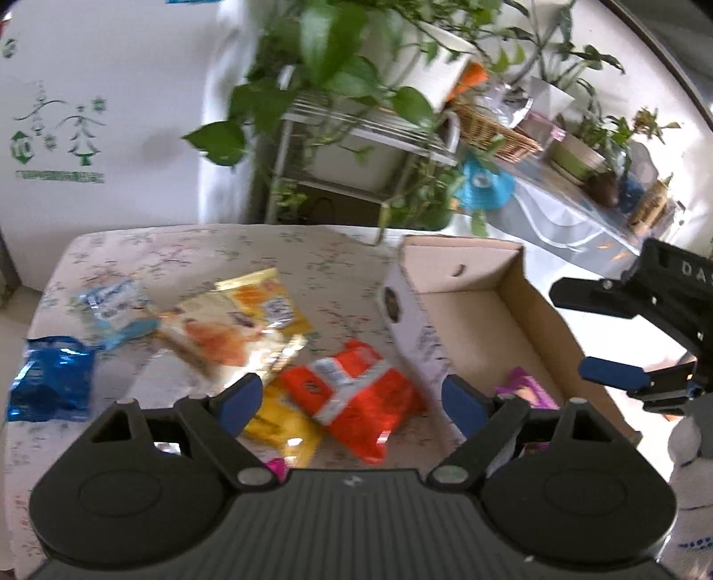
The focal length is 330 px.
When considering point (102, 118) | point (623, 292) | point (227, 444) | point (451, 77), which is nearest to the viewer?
point (227, 444)

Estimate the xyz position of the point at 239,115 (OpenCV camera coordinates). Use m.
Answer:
(-0.139, -0.227, 0.347)

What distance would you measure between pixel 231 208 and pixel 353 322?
1.030 ft

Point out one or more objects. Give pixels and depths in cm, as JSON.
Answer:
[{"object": "cardboard box", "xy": [477, 321], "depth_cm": 38.1}, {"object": "plants", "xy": [339, 58], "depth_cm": 22.6}, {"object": "purple packet", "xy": [528, 388], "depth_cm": 28.3}]

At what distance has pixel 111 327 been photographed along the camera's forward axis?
239 millimetres

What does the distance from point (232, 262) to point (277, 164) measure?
0.313 m

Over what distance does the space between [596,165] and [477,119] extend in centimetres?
42.7

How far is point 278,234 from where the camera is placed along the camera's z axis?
1.387 ft

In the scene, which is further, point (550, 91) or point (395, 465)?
point (550, 91)

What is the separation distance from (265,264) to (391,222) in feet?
0.555

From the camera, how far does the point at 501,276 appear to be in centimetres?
42.1

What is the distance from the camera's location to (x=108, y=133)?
0.283m

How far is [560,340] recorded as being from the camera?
1.115 feet

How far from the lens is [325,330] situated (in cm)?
32.9

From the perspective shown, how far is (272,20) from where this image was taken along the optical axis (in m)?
0.335

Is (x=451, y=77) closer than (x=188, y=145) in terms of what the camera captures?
No

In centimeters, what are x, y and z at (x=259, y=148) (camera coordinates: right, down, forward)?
(-18.4, -29.6, 58.6)

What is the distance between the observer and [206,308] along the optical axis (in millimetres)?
251
